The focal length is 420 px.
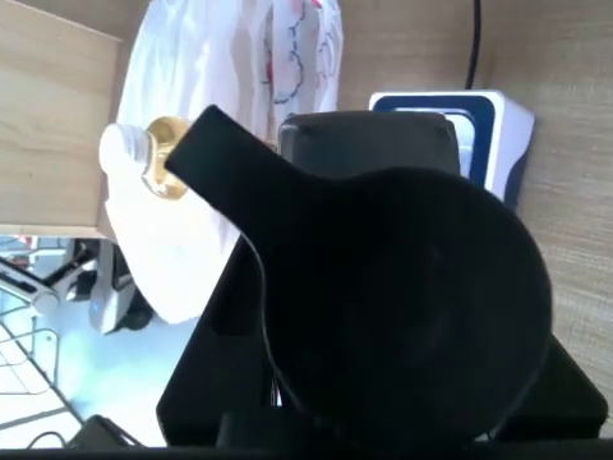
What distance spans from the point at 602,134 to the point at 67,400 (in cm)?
322.5

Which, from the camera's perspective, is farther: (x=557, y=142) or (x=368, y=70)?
(x=368, y=70)

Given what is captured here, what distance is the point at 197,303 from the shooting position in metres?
0.39

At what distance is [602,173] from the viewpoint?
0.850ft

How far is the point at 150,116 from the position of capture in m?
0.39

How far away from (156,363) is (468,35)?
2.08 metres

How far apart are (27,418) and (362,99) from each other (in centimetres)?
319.4

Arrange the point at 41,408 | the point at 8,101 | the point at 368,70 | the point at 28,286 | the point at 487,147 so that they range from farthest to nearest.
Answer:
the point at 41,408, the point at 28,286, the point at 8,101, the point at 368,70, the point at 487,147

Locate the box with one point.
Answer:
[374,138]

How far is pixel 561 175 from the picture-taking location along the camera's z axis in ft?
0.90

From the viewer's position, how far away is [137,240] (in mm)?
381

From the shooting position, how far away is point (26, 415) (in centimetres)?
266.2

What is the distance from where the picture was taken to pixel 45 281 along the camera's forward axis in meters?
1.95

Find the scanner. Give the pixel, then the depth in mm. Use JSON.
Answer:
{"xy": [505, 118], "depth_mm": 239}

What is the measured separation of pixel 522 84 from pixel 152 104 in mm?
316

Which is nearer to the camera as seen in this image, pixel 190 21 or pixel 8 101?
pixel 190 21

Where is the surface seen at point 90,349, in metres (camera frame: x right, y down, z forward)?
(-1.316, 0.727, 2.541)

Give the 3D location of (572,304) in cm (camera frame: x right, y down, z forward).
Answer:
(17.2, 4.8, 26.6)

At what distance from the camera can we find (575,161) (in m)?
0.27
